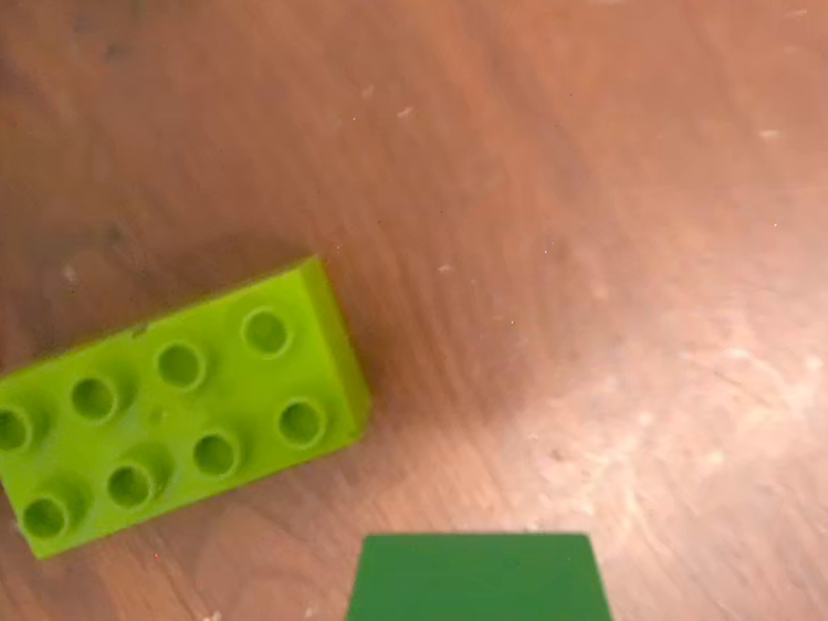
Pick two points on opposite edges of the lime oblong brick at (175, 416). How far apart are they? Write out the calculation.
Physical size ≈ 3.2 cm
Edges: (140, 324), (206, 497)
Size in the image = √((206 − 140)² + (497 − 324)²) = 185 px
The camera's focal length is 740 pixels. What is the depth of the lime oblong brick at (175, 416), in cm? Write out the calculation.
Distance from the camera = focal length × physical size ÷ size in the image = 740 × 3.2 ÷ 185 = 12.8 cm
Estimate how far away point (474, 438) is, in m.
0.16
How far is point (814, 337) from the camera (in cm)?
15.8
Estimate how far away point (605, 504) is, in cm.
16.2
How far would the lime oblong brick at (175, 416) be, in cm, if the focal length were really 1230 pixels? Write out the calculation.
Distance from the camera = focal length × physical size ÷ size in the image = 1230 × 3.2 ÷ 185 = 21.3 cm
